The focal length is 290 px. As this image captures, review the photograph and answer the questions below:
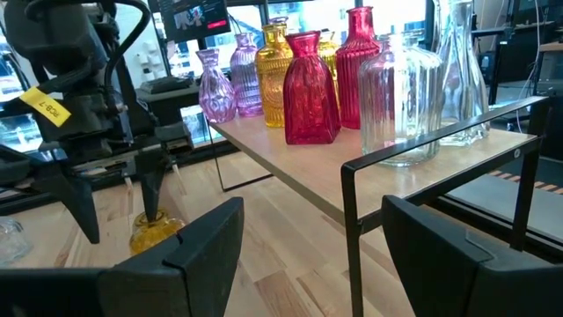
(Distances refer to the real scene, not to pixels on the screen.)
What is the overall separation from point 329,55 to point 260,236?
0.856ft

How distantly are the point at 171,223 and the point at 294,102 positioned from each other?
19.0 cm

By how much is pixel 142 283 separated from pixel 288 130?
269 mm

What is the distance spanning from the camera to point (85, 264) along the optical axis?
39.9 cm

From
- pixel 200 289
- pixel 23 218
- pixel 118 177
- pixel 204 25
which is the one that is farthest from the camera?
pixel 204 25

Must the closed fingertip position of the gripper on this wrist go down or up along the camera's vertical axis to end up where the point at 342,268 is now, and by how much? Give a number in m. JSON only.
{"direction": "down", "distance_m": 0.108}

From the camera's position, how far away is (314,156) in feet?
0.888

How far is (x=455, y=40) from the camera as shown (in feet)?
0.746

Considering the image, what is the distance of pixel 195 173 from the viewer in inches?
26.19

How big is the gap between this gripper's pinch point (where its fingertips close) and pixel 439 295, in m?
0.049

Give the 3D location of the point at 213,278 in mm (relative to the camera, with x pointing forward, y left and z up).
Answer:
(75, 19, -31)

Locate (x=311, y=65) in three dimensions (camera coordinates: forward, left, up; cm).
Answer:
(28.5, -2.5, 9.4)

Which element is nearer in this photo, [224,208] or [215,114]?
[224,208]

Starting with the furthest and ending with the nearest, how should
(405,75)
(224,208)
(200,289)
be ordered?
(405,75)
(224,208)
(200,289)

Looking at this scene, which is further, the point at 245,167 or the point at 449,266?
the point at 245,167

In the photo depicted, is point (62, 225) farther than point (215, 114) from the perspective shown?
Yes

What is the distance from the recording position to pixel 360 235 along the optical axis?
0.167m

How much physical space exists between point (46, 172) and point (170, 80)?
98.6 centimetres

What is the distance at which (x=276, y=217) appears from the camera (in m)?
0.452

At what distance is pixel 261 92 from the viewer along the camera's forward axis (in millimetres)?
384

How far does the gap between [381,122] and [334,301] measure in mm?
188

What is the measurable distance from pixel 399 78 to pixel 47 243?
0.576 meters

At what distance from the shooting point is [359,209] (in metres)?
0.176

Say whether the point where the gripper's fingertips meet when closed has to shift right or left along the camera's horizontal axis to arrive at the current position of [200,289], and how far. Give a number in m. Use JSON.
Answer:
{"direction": "left", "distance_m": 0.031}

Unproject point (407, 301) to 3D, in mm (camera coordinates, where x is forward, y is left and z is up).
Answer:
(279, -119, -140)

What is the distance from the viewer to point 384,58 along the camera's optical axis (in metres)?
0.209

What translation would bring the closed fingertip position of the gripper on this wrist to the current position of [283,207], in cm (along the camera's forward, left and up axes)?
(36.9, 1.6, -6.1)
